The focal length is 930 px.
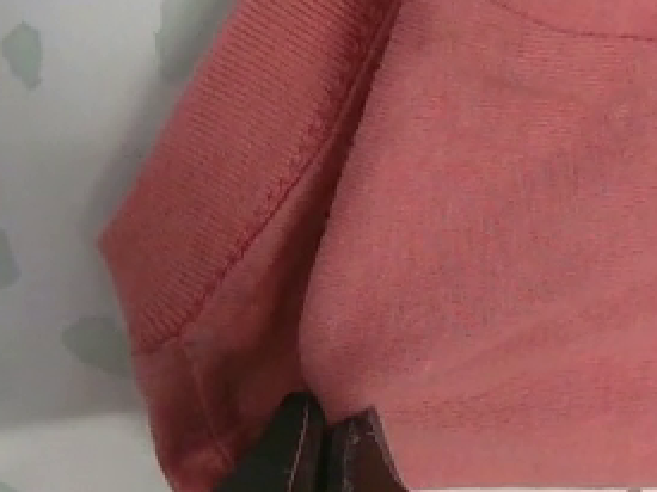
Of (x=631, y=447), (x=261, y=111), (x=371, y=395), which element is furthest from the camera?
(x=631, y=447)

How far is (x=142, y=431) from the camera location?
0.159 meters

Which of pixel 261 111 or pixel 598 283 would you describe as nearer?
pixel 261 111

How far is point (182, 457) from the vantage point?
156 millimetres

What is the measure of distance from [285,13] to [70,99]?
0.032 m

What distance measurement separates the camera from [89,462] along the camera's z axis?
0.160 metres

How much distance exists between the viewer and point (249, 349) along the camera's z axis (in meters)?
0.152

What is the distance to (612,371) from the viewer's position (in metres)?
0.169

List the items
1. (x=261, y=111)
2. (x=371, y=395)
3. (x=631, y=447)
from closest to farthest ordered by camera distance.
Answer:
(x=261, y=111)
(x=371, y=395)
(x=631, y=447)

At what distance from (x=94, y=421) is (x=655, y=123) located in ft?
0.340

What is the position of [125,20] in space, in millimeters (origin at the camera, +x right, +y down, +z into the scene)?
(-27, -30, 126)

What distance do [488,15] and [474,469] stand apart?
0.085 m

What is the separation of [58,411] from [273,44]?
7.0 centimetres

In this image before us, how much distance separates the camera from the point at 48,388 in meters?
0.152

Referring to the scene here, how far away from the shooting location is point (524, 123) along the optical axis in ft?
0.468

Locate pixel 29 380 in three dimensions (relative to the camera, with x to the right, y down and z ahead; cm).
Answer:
(-4.7, 2.2, 15.0)

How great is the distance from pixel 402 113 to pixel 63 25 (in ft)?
0.158

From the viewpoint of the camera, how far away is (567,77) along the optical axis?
0.461 ft

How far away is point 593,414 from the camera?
17.3cm

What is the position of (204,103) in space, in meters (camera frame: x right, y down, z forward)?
(-0.017, -0.020, 0.133)

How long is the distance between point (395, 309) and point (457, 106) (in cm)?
3.4

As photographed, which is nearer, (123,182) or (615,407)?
(123,182)
